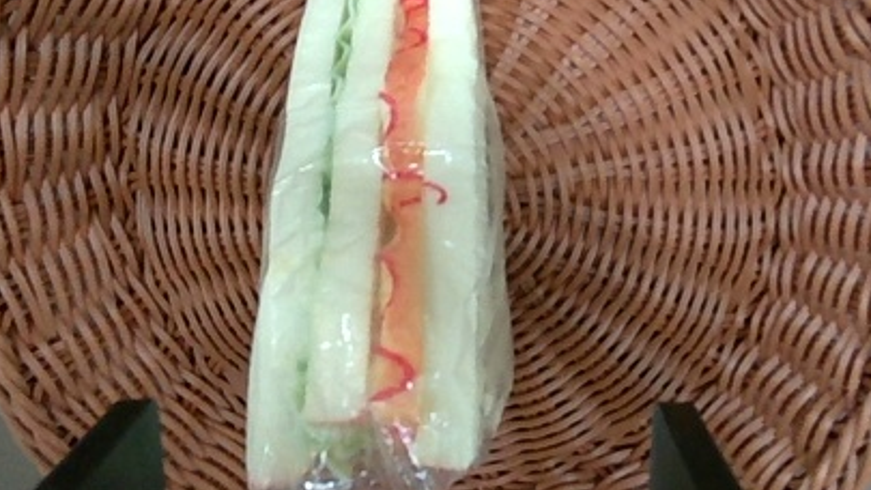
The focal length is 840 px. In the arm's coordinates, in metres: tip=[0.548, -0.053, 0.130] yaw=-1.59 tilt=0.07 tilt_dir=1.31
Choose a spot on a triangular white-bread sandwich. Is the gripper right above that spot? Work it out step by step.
Triangular white-bread sandwich: at (383, 248)
Going straight down, the gripper lands at: (416, 403)
Error right in the image ≈ -0.010 m
Error up in the image ≈ 0.027 m
Image right, in the arm's axes = (cos(yaw), sin(yaw)) = (cos(-1.59), sin(-1.59)) = (-0.019, -1.000)
Image up, in the arm's axes = (-sin(yaw), cos(yaw)) = (1.000, -0.019)
Move = error right × image right + error up × image up = -0.010 × (-0.019, -1.000) + 0.027 × (1.000, -0.019) = (0.027, 0.009) m
Goal = tip + move = (0.548, -0.053) + (0.027, 0.009) = (0.575, -0.044) m
Distance to move = √(0.027² + 0.009²) = 0.028 m
Lined up (within 0.02 m)? 0.028 ≥ 0.02, so no
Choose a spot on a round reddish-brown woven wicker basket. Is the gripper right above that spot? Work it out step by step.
Round reddish-brown woven wicker basket: at (730, 52)
Going straight down, the gripper lands at: (416, 403)
Error right in the image ≈ 0.086 m
Error up in the image ≈ 0.066 m
Image right, in the arm's axes = (cos(yaw), sin(yaw)) = (cos(-1.59), sin(-1.59)) = (-0.019, -1.000)
Image up, in the arm's axes = (-sin(yaw), cos(yaw)) = (1.000, -0.019)
Move = error right × image right + error up × image up = 0.086 × (-0.019, -1.000) + 0.066 × (1.000, -0.019) = (0.064, -0.087) m
Goal = tip + move = (0.548, -0.053) + (0.064, -0.087) = (0.612, -0.140) m
Distance to move = √(0.064² + (-0.087)²) = 0.108 m
Lined up (within 0.02 m)? 0.108 ≥ 0.02, so no
